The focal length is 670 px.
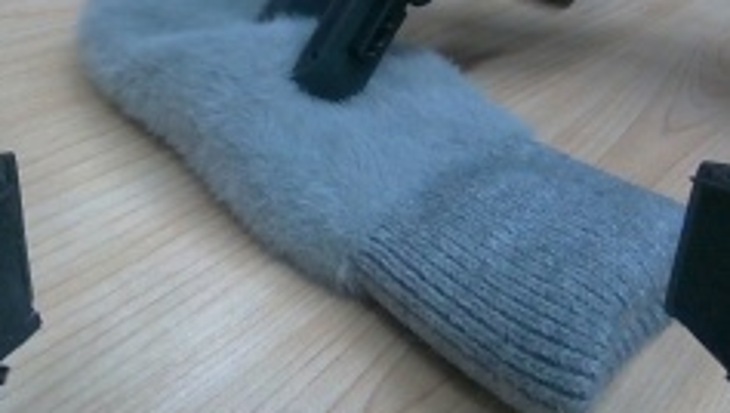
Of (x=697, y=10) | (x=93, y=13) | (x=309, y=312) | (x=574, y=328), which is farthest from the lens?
(x=697, y=10)

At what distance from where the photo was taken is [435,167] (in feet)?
0.62

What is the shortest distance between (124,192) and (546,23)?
0.24 metres

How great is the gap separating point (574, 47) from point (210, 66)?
196 mm

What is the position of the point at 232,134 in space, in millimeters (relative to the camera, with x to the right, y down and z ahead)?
(-39, -21, 193)

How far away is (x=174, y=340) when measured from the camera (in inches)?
6.37

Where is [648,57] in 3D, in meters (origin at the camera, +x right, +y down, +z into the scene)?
(0.134, -0.072, 0.332)

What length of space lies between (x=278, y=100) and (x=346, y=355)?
3.05 inches

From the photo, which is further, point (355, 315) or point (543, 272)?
point (355, 315)

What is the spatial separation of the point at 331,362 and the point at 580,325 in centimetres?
5.8

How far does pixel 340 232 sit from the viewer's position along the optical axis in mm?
174

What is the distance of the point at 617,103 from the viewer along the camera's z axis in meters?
0.29

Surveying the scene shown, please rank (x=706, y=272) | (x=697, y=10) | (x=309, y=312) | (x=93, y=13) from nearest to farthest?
(x=706, y=272) < (x=309, y=312) < (x=93, y=13) < (x=697, y=10)

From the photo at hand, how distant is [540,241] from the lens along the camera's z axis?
0.16 meters

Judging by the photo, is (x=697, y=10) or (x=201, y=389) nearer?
(x=201, y=389)

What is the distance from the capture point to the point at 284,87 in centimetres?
20.2

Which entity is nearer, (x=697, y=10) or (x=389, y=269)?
(x=389, y=269)

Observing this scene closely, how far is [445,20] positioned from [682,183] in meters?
0.14

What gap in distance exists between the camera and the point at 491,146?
0.659ft

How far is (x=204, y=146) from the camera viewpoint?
0.20 m

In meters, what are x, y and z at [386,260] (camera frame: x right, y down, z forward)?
(0.005, 0.013, 0.166)

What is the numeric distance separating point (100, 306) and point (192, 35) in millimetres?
96

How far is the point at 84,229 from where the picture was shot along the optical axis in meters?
0.18
